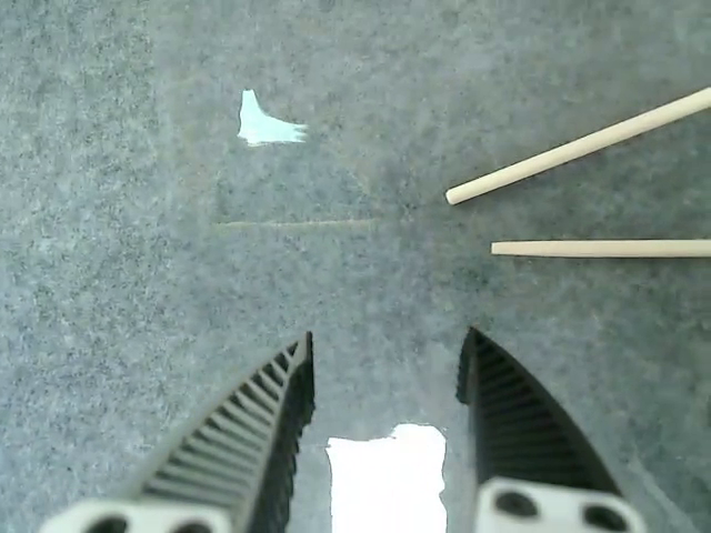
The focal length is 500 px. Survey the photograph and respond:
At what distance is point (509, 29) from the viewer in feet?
0.606

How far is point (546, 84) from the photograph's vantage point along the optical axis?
7.12 inches

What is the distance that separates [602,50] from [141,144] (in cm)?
18.8

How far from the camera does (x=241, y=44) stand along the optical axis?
0.691 feet

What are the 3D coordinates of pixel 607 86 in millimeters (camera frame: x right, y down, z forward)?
(89, -64, 176)

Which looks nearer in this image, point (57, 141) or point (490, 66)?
point (490, 66)

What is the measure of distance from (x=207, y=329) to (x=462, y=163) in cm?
12.4

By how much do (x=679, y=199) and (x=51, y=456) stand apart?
0.278m

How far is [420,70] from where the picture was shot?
19.2 cm

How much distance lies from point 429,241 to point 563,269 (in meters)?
0.048

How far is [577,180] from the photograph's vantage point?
0.582 ft

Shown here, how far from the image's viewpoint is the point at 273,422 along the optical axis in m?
0.096

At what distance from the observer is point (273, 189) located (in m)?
0.206

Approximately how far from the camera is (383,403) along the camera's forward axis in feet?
0.631

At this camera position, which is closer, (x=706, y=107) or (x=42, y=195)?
(x=706, y=107)

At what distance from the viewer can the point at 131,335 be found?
0.727ft

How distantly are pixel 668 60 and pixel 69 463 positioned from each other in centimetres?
29.1

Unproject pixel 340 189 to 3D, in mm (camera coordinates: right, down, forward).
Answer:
(-5, -31, 199)

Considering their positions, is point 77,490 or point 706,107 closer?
point 706,107

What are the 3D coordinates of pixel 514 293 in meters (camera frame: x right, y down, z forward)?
(0.058, 0.009, 0.182)

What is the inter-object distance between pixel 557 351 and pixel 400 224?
0.072 metres
